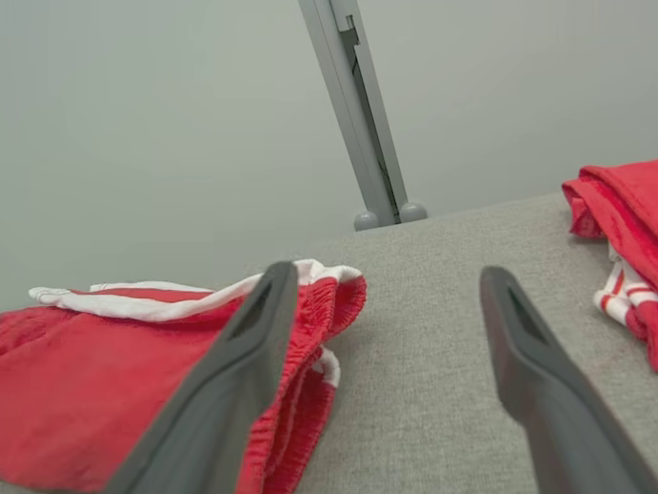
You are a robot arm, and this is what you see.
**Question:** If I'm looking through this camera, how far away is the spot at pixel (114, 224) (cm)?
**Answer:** Approximately 79.4 centimetres.

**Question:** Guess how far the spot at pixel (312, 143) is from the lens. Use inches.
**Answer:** 25.7 inches from the camera.

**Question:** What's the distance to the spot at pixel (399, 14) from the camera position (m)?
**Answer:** It's roughly 0.545 metres from the lens.

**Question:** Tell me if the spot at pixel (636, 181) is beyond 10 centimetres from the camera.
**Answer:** yes

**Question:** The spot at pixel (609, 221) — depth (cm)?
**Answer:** Roughly 23.3 centimetres.

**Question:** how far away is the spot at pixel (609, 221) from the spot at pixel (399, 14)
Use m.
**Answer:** It comes to 0.412 metres.

